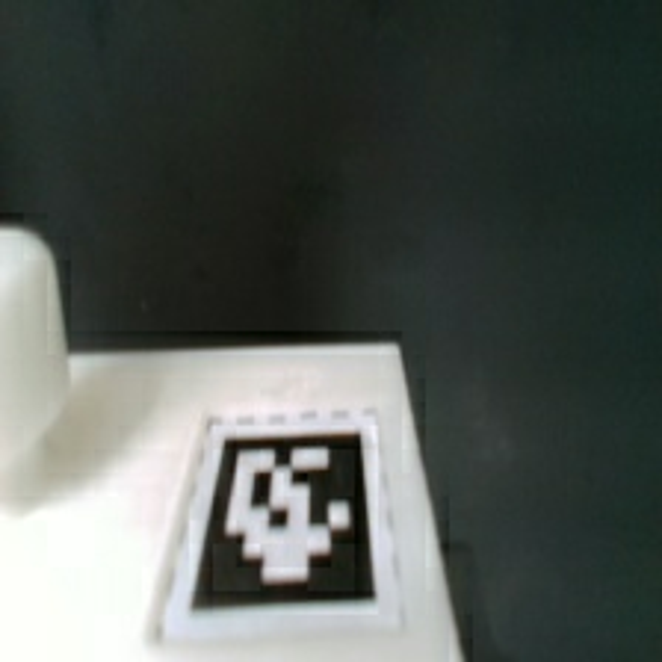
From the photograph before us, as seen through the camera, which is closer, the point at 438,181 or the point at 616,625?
the point at 438,181

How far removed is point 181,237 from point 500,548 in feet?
0.371

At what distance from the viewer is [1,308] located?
76 mm

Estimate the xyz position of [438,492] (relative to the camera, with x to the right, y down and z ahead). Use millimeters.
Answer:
(33, 30, 148)

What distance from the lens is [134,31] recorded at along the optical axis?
115 millimetres

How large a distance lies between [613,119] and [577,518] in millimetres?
71

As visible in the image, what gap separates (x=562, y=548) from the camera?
15.4cm

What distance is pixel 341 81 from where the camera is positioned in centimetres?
11.9

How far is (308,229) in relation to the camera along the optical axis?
0.128 metres

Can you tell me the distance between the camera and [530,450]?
145 mm

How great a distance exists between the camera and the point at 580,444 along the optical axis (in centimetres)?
14.5

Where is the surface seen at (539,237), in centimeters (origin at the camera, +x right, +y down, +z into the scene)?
(5.7, -1.4, 13.0)

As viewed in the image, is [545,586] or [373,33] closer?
[373,33]

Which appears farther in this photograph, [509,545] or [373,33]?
[509,545]

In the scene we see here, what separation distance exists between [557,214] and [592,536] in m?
0.065

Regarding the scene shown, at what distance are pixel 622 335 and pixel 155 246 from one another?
134mm

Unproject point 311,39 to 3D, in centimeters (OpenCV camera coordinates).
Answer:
(-0.6, -4.0, 11.7)

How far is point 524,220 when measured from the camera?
12.9 cm

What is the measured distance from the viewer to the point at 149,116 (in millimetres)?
120

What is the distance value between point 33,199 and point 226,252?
5.0 centimetres

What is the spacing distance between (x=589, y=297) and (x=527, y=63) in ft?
0.142
